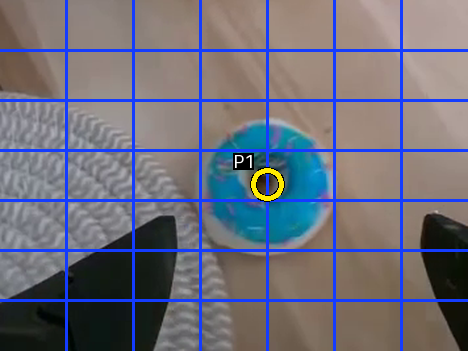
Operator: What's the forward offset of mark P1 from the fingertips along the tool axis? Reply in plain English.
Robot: 3.9 cm ahead.
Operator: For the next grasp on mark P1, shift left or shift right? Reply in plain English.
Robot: For mark P1, it's left.
